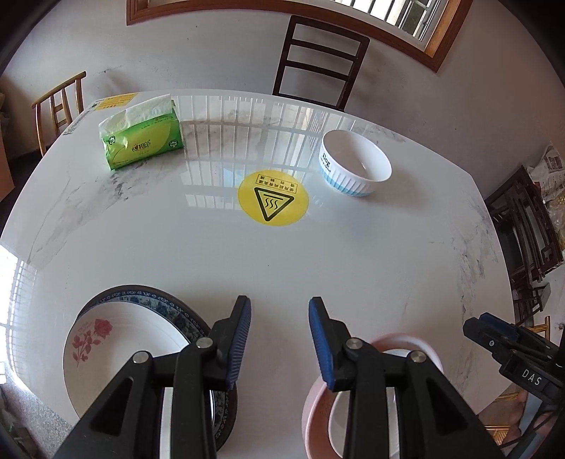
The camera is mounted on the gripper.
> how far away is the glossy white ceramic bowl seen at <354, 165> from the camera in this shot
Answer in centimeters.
About 34.2 centimeters.
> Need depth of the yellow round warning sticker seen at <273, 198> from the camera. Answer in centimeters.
About 29.6 centimeters.
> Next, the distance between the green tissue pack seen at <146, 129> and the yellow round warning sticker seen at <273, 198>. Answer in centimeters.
About 22.6 centimeters.
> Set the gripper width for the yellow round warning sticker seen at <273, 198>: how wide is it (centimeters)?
About 9.9 centimeters.
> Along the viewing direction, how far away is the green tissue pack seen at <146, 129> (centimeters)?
About 24.7 centimeters.
